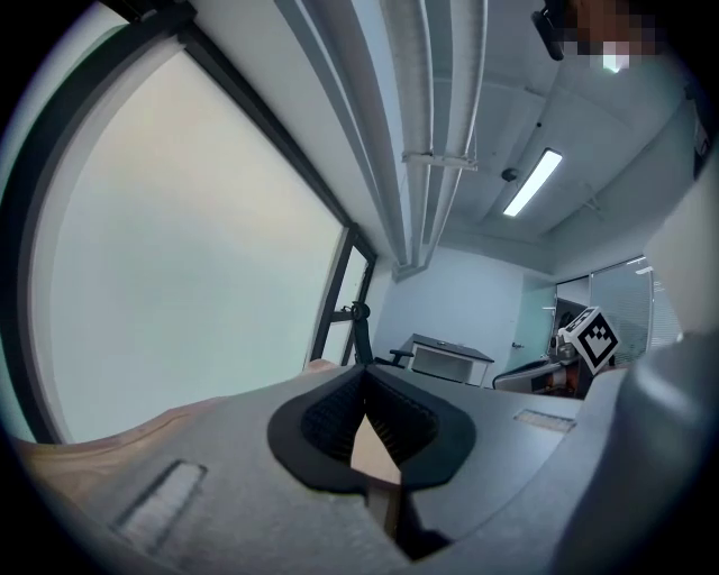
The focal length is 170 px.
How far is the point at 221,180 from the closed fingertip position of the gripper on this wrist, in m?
0.823

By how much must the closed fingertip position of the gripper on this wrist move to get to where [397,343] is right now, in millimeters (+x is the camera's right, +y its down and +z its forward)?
(674, 1047, 2959)

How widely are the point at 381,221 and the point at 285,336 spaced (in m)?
1.159

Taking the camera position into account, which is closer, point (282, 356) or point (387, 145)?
point (387, 145)

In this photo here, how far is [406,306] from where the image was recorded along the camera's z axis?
10.339 ft

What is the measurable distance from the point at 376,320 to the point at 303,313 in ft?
3.987

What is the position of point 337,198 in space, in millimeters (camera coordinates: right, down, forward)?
(-173, -644, 1174)

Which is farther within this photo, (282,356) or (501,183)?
(501,183)

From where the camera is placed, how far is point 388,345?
3.110 m

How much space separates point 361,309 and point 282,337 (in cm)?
62.9

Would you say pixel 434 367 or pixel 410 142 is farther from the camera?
pixel 434 367

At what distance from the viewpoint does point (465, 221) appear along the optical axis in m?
3.054

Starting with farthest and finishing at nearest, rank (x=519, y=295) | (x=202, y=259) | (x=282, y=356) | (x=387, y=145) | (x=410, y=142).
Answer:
(x=519, y=295) > (x=282, y=356) > (x=387, y=145) > (x=410, y=142) > (x=202, y=259)

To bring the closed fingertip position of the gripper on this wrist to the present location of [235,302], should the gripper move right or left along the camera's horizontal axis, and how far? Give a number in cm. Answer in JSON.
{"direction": "left", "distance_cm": 60.9}

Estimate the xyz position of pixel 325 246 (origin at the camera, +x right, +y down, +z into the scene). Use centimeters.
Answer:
(-28.6, -30.8, 132.8)

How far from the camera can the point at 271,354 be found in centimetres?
100.6

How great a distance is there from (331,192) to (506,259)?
3.414 meters

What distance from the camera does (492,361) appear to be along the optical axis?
1919mm

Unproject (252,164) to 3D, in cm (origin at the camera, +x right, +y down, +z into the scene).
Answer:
(-48.6, -54.0, 59.0)

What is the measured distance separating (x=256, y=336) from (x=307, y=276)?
1.747ft

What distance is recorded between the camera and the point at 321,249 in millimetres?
1295

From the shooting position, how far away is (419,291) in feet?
10.266

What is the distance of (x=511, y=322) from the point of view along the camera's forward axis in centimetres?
247.5

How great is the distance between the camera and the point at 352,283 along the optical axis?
1.968 metres

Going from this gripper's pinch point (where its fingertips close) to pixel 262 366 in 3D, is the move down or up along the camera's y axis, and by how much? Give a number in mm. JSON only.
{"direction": "down", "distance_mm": 474}

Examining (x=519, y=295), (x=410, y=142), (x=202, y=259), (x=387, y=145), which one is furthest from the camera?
(x=519, y=295)

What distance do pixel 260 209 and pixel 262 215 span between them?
0.030 meters
